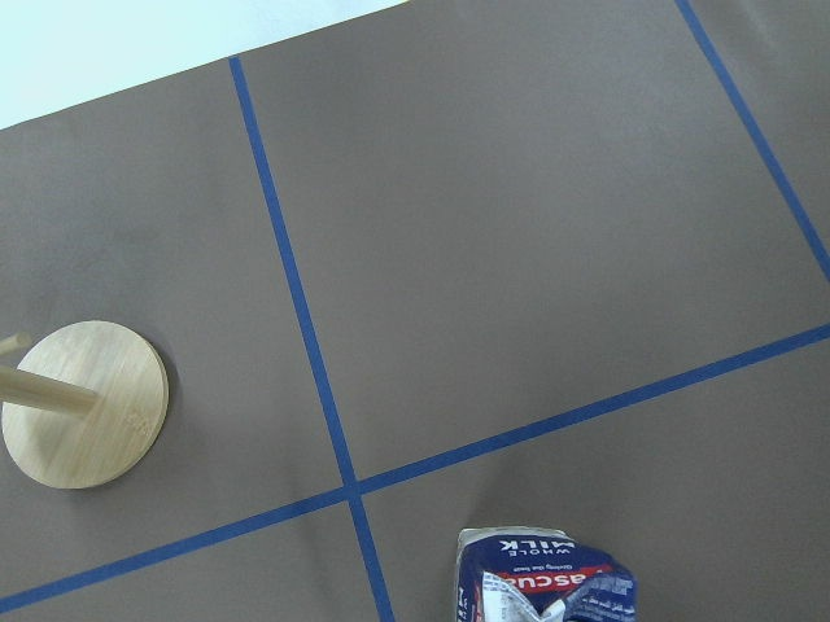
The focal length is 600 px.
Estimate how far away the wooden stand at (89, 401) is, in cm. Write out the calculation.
Physical size ≈ 13.0 cm
Endpoints: (11, 453), (159, 357)
Size in pixels = √((159 - 11)² + (453 - 357)²) = 176 px
Depth = focal length · physical size / size in pixels = 600 · 13.0 / 176 = 44.3 cm
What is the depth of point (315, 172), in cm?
51.8
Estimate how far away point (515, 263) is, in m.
0.485
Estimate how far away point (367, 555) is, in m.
0.431
